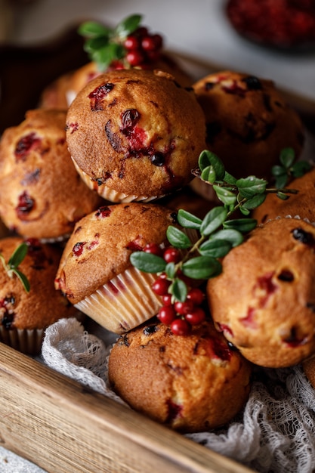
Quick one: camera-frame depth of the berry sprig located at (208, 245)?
Approximately 37.5 cm
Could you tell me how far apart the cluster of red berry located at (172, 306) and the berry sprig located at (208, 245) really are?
Approximately 3.6 cm
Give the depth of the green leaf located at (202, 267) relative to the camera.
Approximately 37.0 cm
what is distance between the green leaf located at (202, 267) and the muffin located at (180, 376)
Approximately 5.5 cm
